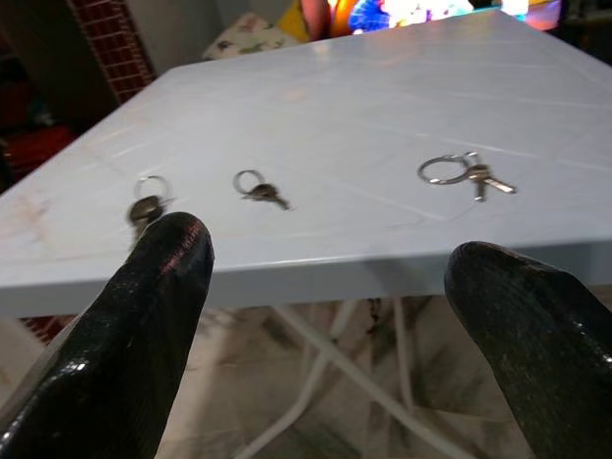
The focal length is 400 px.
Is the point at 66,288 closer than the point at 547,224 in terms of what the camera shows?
No

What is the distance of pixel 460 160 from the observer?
35.2cm

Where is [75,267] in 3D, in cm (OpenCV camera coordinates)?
(-20.6, 3.4, 35.9)

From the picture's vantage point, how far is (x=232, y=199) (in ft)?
1.285

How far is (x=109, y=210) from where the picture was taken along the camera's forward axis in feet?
1.429

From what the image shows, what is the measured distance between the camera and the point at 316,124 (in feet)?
1.635

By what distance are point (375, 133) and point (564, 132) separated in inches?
7.01

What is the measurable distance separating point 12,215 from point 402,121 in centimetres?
48.2

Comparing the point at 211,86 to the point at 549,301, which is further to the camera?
the point at 211,86

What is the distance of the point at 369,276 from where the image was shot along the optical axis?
0.284m

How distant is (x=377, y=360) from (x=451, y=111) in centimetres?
74.0

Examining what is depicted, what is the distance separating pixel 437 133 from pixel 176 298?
0.381 m

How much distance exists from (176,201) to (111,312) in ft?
1.206

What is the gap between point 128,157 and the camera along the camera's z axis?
0.566 m

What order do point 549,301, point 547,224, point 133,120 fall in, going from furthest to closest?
point 133,120
point 547,224
point 549,301

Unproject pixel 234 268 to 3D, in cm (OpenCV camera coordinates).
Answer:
(-5.5, 3.0, 30.6)

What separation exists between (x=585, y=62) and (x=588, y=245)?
347mm

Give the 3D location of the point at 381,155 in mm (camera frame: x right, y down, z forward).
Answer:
(74, -74, 397)

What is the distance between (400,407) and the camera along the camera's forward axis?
2.427 feet

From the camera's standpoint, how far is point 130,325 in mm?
62

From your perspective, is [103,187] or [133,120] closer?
[103,187]

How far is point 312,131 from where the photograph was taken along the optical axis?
48.3cm

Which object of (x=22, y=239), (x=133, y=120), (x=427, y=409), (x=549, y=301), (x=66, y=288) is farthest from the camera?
(x=427, y=409)
